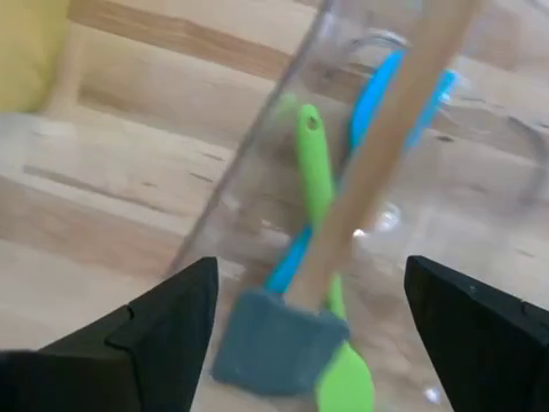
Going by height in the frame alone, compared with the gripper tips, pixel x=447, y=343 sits lower.
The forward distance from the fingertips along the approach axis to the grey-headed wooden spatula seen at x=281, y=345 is 0.06 meters.
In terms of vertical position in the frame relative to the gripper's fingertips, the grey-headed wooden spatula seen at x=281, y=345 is further down.
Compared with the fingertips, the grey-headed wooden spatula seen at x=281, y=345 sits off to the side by 0.01 meters left.
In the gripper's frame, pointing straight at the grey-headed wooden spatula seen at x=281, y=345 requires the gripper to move down.
